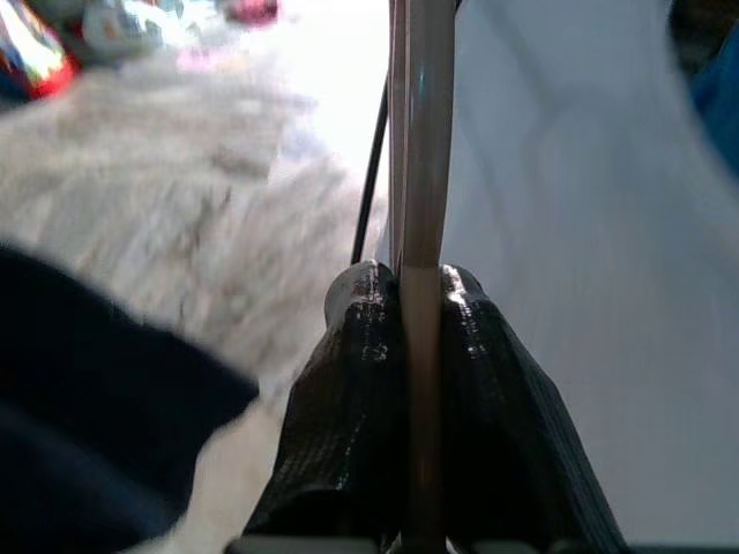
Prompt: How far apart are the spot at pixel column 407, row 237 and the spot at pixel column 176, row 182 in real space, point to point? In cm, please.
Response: 120.8 cm

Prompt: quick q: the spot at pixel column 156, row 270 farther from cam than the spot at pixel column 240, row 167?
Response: no

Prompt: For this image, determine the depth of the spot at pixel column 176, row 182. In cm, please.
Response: 116.1 cm

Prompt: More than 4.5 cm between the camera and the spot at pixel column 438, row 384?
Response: yes

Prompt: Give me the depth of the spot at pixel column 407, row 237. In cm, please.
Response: 7.6 cm

